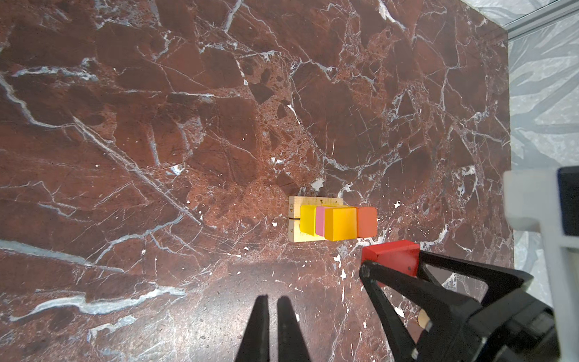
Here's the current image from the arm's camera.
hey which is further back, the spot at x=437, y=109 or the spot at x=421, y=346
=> spot at x=437, y=109
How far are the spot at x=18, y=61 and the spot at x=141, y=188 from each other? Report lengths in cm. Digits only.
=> 13.1
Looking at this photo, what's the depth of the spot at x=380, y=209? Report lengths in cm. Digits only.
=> 37.1
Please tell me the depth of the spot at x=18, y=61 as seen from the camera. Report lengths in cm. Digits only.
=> 17.6
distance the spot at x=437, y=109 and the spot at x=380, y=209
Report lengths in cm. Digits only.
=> 22.9
